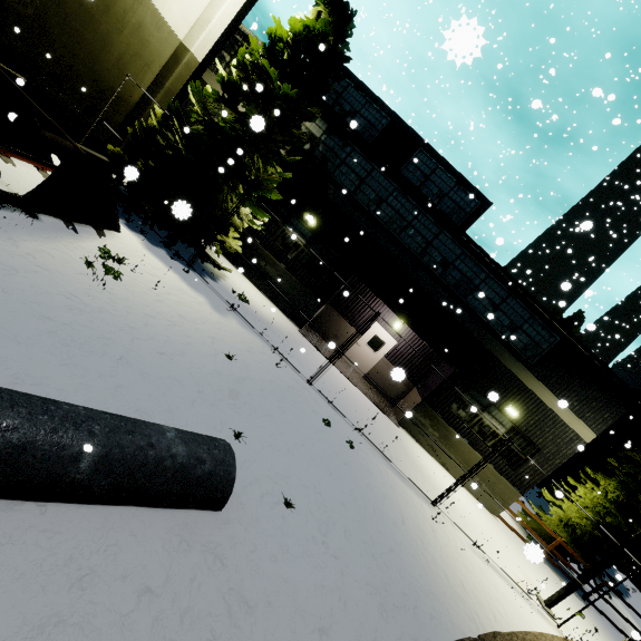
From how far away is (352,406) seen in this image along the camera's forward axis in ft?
42.3

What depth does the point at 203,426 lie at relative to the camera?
5.66 metres

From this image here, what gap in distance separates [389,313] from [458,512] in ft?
28.8

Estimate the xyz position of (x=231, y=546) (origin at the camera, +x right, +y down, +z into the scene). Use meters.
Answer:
(-1.09, 2.75, 4.26)

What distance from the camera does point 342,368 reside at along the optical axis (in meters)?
16.3

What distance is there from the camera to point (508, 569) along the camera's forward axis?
11.7 m

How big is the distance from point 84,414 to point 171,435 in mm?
1001

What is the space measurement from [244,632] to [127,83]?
1465cm

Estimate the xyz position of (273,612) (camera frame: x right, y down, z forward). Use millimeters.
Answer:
(-539, 3330, 4009)

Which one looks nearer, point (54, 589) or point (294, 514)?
point (54, 589)

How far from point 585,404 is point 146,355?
16.9 m

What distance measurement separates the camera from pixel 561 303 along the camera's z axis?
5.96m

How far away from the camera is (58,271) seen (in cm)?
597

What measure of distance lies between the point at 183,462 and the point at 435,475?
12.4 meters

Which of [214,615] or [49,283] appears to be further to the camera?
[49,283]

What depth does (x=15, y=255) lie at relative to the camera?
545cm

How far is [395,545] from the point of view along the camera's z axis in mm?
7311

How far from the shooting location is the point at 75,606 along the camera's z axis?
8.93 ft

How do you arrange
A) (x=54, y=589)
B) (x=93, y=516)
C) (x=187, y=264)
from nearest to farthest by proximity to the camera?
1. (x=54, y=589)
2. (x=93, y=516)
3. (x=187, y=264)

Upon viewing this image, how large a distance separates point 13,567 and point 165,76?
1433 cm

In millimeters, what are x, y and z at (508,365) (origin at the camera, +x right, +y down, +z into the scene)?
(7923, 1900, 15263)

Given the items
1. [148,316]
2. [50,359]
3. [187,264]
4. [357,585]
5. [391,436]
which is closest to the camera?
[50,359]

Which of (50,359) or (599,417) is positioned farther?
(599,417)
